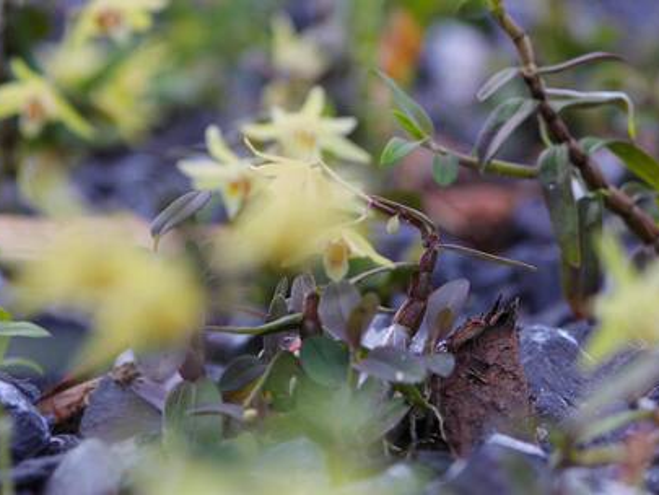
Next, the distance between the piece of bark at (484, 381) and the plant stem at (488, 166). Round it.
~4 in
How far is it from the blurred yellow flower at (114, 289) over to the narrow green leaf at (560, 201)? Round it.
~8 in
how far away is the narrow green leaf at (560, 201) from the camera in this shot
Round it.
~22 in
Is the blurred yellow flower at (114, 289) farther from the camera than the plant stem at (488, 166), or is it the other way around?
the plant stem
